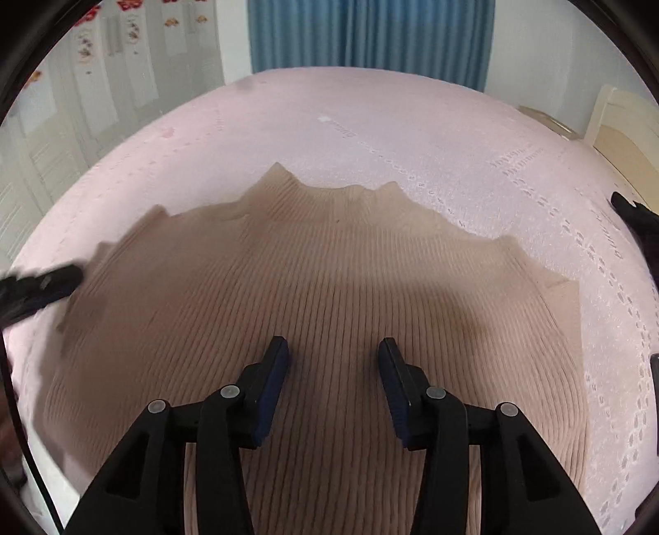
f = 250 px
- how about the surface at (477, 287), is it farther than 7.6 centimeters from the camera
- yes
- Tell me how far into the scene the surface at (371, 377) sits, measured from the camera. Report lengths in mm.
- It's 114 millimeters away.
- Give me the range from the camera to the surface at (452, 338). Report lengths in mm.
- Approximately 125 millimeters.
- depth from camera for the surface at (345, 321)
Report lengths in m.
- It's roughly 0.132 meters from the lens.
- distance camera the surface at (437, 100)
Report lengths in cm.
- It's about 54.5 centimeters away.
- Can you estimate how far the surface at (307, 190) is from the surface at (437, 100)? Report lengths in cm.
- Somewhere around 63.6 centimeters.
